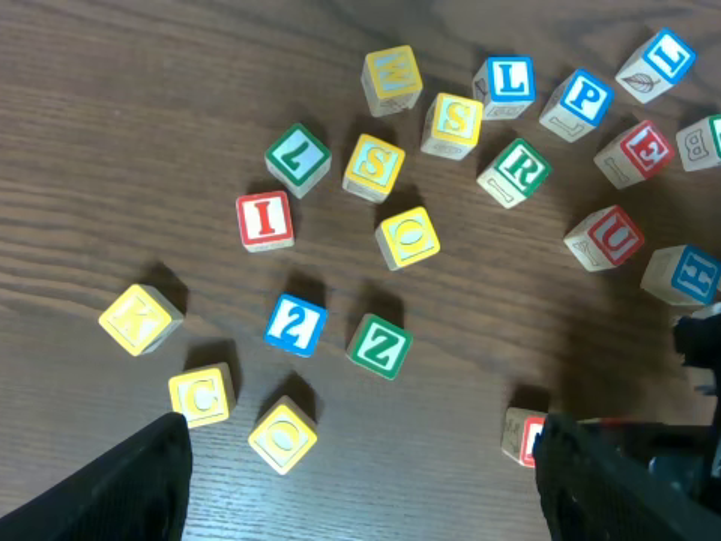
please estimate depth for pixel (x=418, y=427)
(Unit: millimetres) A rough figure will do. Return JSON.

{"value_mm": 317}

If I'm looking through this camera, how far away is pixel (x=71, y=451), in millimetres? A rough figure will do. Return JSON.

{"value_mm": 294}

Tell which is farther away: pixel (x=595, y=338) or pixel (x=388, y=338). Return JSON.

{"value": "pixel (x=595, y=338)"}

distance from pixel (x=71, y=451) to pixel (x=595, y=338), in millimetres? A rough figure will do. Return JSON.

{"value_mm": 345}

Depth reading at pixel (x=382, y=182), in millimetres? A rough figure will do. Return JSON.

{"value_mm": 297}

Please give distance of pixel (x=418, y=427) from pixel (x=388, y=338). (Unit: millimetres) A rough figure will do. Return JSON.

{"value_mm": 71}

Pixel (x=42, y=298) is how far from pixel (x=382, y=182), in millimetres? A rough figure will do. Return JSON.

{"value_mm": 222}

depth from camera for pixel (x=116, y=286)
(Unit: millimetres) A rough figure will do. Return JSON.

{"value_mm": 305}

